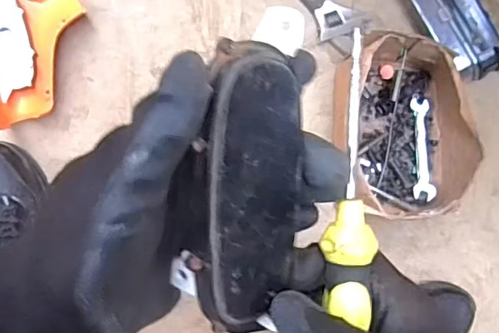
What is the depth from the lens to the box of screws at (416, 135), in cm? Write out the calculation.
Edges: (404, 33), (404, 218)
Physical size across the view ≈ 23.6 cm
Size in pixels = 218 - 33 = 185 px
Focal length ≈ 520 px
Distance from the camera = focal length × physical size / size in pixels = 520 × 23.6 / 185 = 66.3 cm
